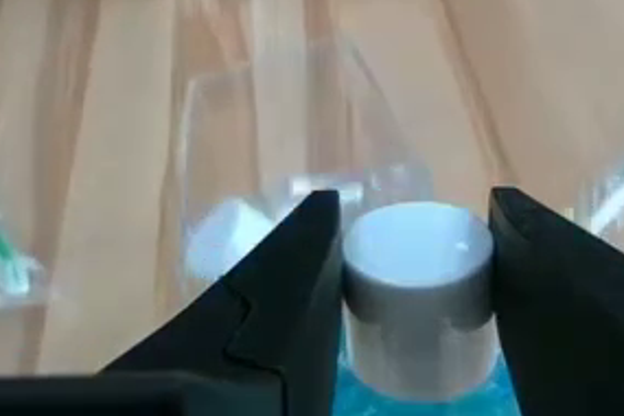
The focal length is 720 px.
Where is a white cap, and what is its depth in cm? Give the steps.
Location: (419, 246)
Endpoints: (415, 202), (424, 399)
Span in the image = √((424 - 415)² + (399 - 202)²) = 197 px
Physical span ≈ 2.8 cm
Distance = focal length × physical span / span in the image = 720 × 2.8 / 197 = 10.2 cm
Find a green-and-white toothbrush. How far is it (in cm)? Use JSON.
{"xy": [9, 268], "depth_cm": 27.5}
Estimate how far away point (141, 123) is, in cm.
33.2
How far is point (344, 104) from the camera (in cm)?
31.8
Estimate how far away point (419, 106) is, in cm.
31.0
